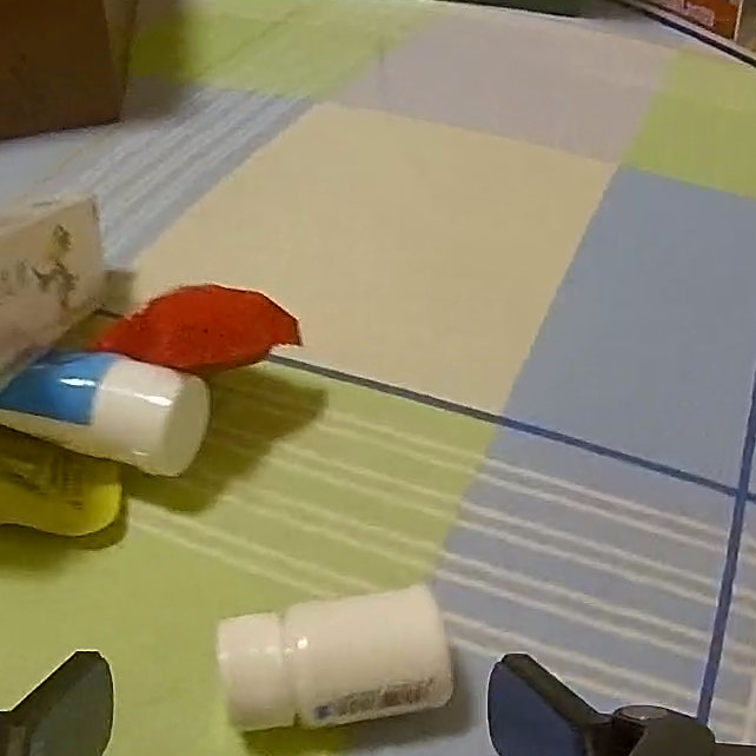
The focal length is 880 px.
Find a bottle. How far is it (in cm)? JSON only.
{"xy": [338, 660], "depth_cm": 17.8}
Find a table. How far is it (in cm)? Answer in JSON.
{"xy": [538, 259], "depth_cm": 30.8}
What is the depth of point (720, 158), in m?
0.36
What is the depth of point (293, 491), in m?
0.24
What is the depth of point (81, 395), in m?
0.23
